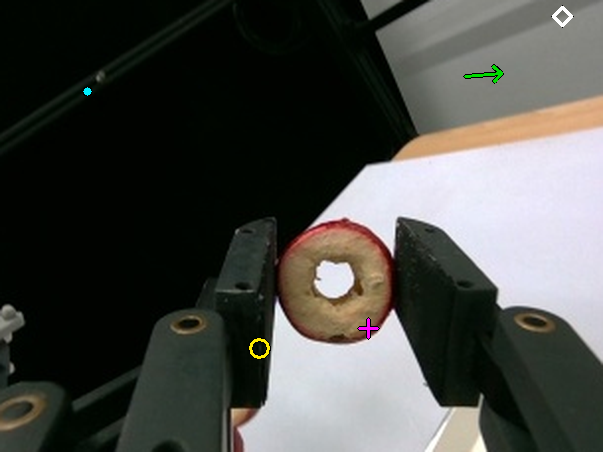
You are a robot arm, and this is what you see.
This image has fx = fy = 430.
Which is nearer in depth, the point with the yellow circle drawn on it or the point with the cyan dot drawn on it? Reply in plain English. Going with the point with the yellow circle drawn on it.
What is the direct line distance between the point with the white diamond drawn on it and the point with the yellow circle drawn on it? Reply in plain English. About 1.537 meters.
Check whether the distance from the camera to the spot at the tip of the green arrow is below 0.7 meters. no
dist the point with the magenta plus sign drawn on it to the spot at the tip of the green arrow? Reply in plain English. ~1.595 meters
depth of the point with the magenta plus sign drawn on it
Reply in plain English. About 0.083 meters from the camera.
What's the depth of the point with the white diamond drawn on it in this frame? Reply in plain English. That's 1.244 meters.
